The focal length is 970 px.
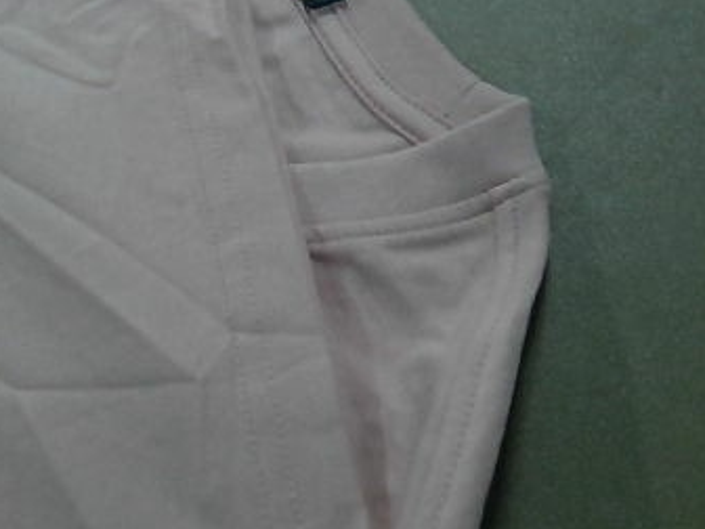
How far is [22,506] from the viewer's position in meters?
0.207

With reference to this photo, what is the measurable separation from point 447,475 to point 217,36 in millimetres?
127

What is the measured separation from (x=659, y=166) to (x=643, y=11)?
0.042m

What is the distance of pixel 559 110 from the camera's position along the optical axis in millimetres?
227

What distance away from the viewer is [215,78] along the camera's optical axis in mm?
242

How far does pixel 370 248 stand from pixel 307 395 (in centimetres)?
3.7

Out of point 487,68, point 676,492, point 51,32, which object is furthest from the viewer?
point 51,32

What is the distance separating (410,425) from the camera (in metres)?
0.201

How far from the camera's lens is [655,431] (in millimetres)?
195

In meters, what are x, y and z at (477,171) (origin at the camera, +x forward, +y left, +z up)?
(0.219, -0.028, 0.021)

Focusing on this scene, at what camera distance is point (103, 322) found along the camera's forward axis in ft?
0.718

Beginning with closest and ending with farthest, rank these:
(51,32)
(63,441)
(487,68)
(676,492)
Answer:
1. (676,492)
2. (63,441)
3. (487,68)
4. (51,32)

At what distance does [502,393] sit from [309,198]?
64mm

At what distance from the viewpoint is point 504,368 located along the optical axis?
0.199 metres

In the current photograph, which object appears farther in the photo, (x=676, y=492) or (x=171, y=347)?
(x=171, y=347)

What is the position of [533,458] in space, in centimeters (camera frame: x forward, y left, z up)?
(19.6, -3.6, -3.8)

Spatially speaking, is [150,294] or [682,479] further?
[150,294]

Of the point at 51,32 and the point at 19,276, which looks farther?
the point at 51,32

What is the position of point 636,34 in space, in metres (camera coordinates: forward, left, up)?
(0.232, -0.067, 0.054)

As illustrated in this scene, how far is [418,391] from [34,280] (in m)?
0.095

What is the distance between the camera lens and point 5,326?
0.224 m

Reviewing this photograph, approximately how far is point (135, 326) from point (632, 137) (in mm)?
120

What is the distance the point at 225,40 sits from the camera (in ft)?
0.806
